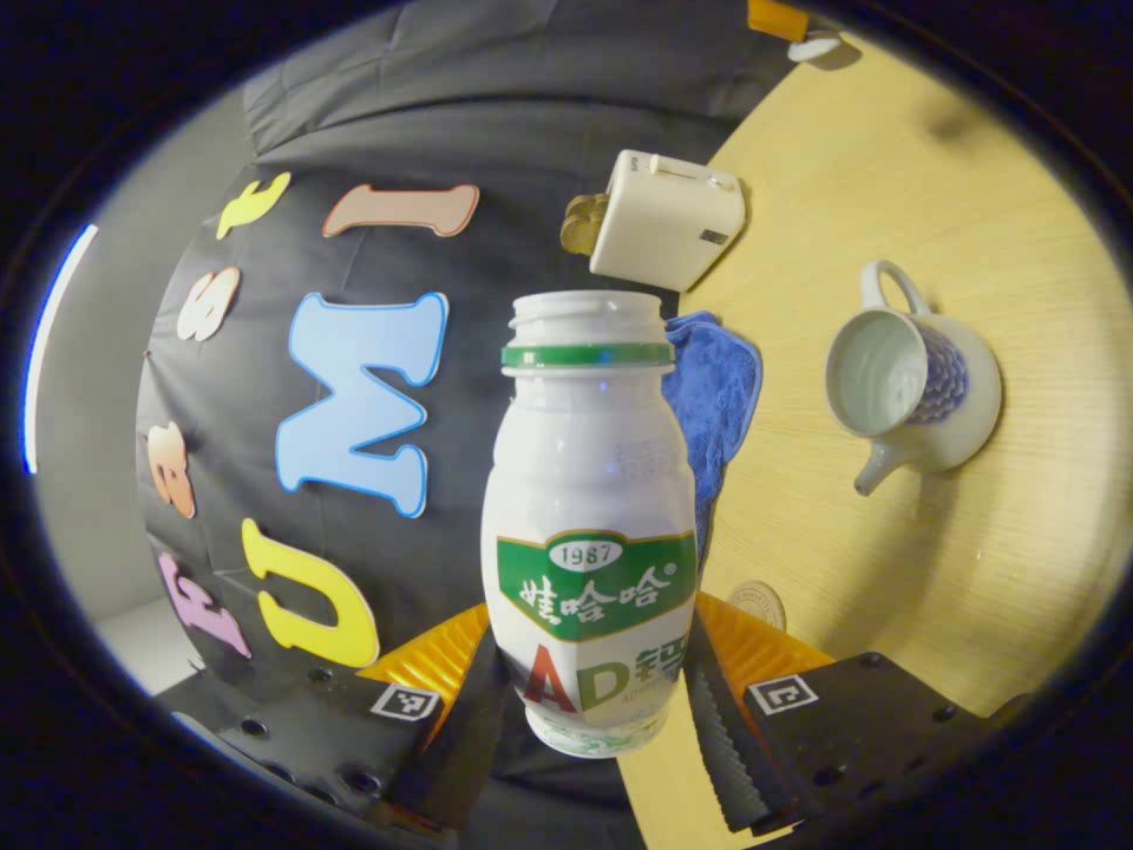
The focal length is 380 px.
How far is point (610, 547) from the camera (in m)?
0.076
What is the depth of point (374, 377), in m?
0.536
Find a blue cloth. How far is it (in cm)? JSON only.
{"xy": [711, 387], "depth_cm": 40.0}
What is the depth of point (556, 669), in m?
0.082
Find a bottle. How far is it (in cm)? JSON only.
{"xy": [590, 553], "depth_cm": 7.5}
